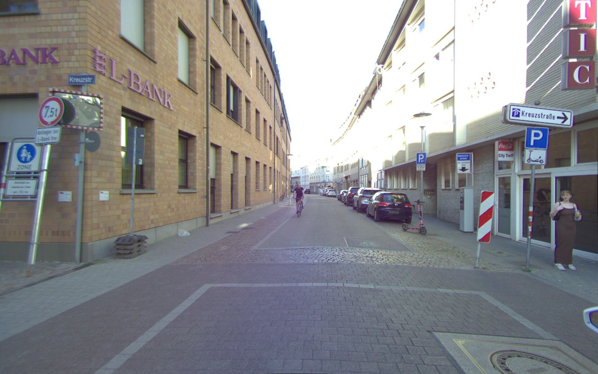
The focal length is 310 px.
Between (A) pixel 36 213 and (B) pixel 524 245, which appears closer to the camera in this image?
(A) pixel 36 213

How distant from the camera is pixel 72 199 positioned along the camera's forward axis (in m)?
6.58

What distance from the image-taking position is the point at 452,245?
855 cm

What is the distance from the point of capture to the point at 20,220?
21.9 feet

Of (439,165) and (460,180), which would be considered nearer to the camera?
(460,180)

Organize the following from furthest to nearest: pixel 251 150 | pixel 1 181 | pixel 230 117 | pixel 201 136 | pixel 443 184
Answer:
pixel 251 150
pixel 230 117
pixel 443 184
pixel 201 136
pixel 1 181

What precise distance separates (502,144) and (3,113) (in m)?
13.4

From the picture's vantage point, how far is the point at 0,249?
6.73 m

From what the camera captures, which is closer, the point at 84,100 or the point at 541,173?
the point at 84,100

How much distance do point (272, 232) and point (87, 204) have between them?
17.5ft

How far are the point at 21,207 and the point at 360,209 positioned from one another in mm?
17943

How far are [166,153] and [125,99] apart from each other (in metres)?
2.33

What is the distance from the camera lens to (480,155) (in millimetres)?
11371

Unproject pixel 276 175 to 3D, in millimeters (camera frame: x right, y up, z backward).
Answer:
(-2969, 1609, -36073)

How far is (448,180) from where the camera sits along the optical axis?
575 inches

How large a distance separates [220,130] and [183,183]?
425cm

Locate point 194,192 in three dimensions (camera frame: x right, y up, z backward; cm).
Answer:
(-422, -14, -1206)

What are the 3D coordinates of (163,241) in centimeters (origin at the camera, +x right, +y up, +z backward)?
(-402, -147, -894)

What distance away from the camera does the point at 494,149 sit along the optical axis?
31.3ft

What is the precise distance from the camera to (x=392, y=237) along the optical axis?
9619 millimetres

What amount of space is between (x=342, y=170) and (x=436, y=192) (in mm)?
47913

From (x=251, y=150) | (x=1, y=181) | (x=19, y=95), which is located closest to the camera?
(x=1, y=181)

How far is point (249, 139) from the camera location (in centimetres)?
2112
